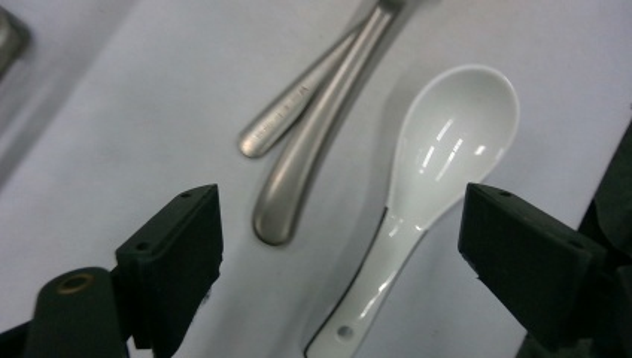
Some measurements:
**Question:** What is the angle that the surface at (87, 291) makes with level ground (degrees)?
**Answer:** 64°.

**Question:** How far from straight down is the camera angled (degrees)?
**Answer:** 7°.

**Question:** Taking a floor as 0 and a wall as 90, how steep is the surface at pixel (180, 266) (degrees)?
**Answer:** 81°.

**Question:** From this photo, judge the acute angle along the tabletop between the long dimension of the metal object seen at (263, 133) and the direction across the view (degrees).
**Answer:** 48°.

